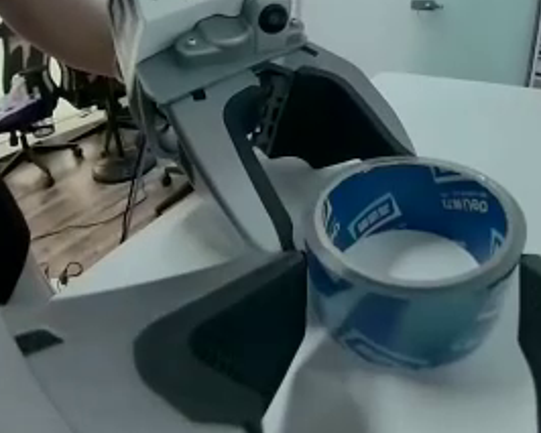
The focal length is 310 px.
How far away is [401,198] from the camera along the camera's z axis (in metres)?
0.148

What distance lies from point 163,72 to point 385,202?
0.126 m

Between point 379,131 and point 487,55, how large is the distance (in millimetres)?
2100

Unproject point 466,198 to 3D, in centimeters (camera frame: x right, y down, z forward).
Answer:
(9.0, -0.4, 12.6)

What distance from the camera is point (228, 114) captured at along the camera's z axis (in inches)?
5.84

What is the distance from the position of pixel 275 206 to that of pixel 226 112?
0.167ft

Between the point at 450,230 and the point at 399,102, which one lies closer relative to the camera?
the point at 450,230

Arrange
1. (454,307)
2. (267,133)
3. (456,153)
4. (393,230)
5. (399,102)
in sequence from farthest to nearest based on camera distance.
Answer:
(399,102)
(456,153)
(267,133)
(393,230)
(454,307)

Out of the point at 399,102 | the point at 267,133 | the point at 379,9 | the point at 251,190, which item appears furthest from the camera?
the point at 379,9

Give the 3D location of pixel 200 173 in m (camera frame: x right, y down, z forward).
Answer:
(-0.030, -0.017, 0.139)

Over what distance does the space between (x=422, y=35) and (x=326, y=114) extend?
2089mm

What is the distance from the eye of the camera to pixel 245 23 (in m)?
0.151

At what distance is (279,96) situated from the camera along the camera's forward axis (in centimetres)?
18.3

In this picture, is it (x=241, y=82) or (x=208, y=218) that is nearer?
(x=241, y=82)

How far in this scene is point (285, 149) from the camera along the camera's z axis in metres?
0.214

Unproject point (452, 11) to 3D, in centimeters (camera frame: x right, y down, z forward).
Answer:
(110.6, -131.8, 143.7)

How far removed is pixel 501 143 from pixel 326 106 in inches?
8.18

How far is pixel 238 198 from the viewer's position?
0.135 metres

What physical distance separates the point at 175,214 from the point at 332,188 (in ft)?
0.395

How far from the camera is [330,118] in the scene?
0.186m

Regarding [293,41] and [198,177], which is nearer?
[198,177]

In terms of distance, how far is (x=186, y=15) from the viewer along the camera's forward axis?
132mm

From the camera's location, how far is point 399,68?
1.890 m
